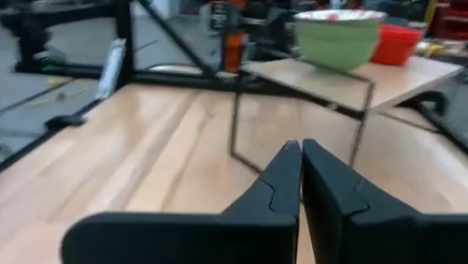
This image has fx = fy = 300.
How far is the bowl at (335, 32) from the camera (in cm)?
39.1
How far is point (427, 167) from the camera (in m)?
0.511
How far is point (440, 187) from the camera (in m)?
0.455
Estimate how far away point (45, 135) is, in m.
0.480
